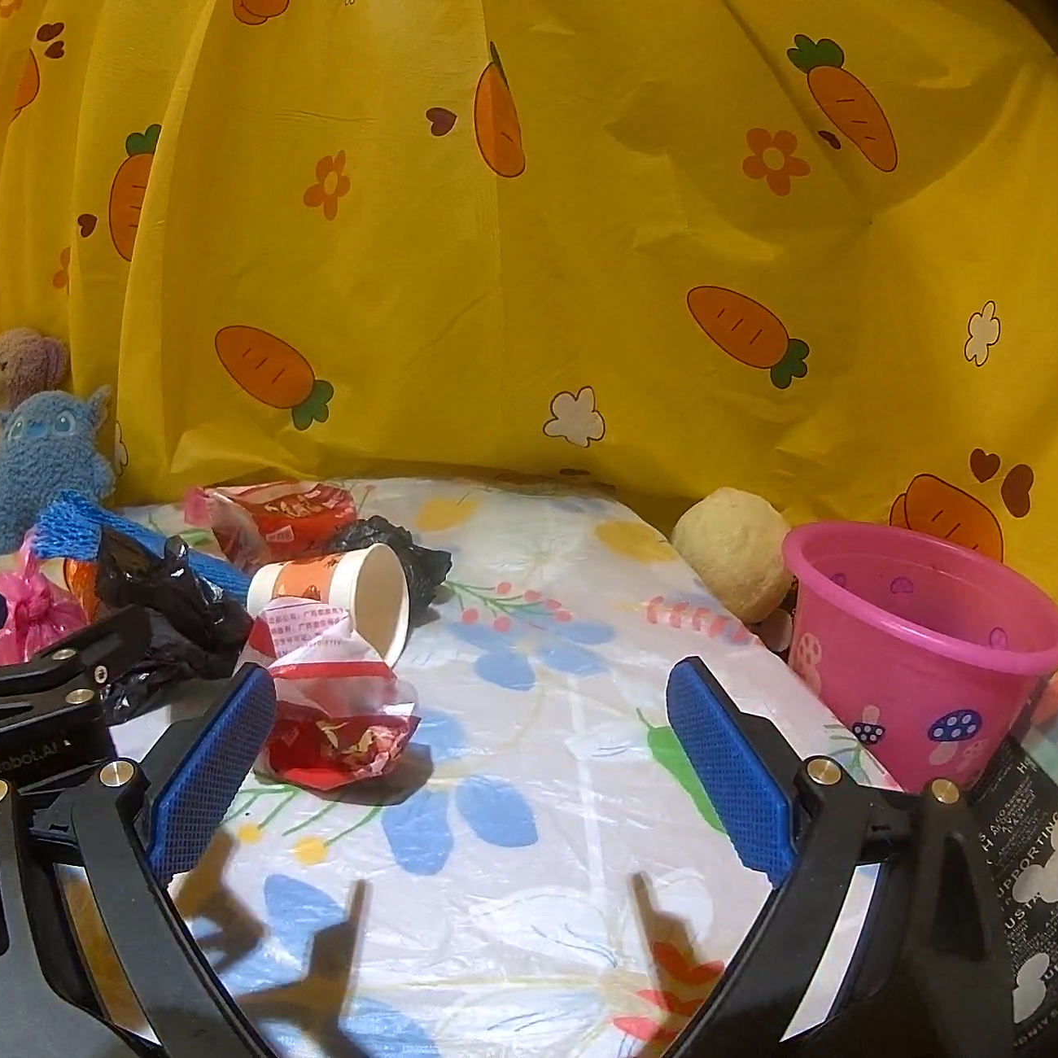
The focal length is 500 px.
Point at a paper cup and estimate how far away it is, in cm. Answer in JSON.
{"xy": [364, 582], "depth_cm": 26.4}
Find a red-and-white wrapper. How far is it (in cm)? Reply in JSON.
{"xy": [346, 718], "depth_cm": 18.7}
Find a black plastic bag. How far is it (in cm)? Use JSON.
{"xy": [427, 567], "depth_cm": 33.8}
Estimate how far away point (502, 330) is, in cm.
43.7
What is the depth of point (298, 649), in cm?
18.6
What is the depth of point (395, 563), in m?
0.30
